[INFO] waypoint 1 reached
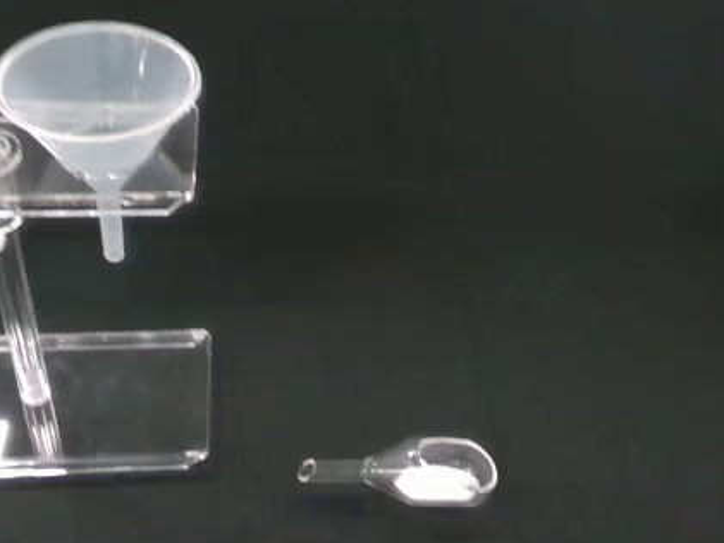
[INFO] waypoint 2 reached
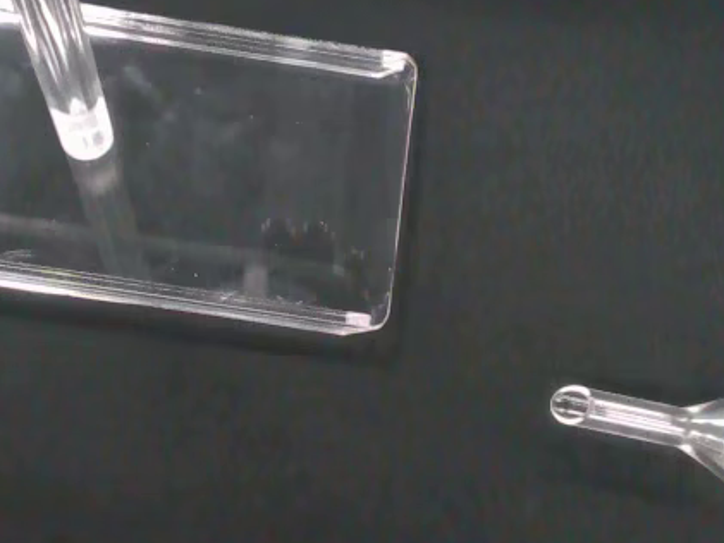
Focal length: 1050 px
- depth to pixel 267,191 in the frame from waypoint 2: 12.9 inches
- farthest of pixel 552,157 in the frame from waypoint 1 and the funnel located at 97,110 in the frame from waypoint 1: pixel 552,157 in the frame from waypoint 1
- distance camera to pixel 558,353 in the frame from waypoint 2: 12.6 inches
